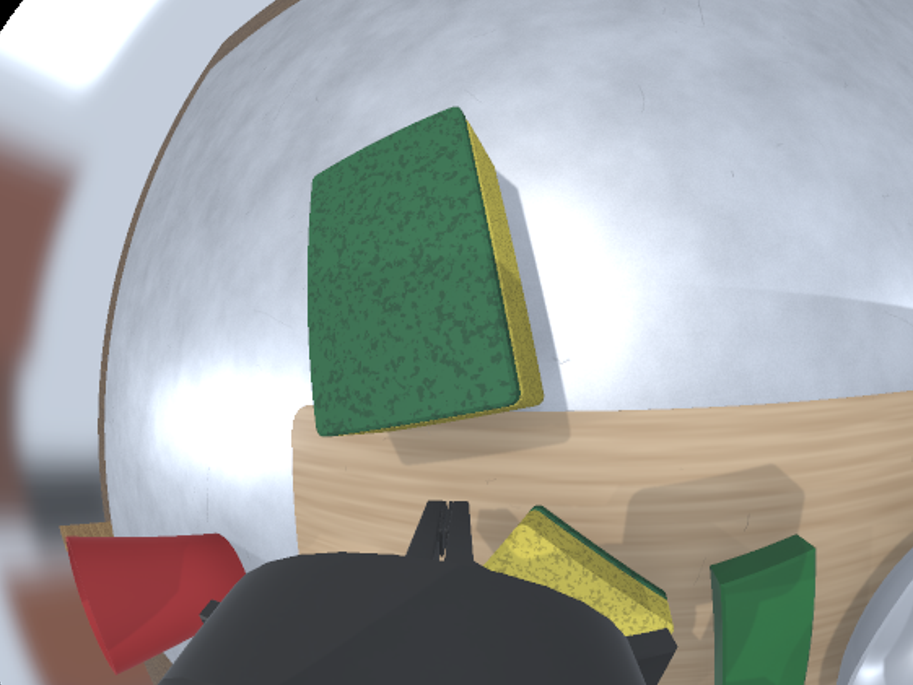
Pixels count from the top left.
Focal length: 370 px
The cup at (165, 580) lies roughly 17.9 centimetres from the fingertips.
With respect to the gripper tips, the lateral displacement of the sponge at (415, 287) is 0.8 centimetres to the left.
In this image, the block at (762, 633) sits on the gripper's right.
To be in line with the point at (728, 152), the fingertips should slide 11.3 centimetres to the right.
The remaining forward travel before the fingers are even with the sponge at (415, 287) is 0.6 centimetres.
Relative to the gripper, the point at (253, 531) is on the left.
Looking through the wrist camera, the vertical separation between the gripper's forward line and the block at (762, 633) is 3.8 centimetres down.
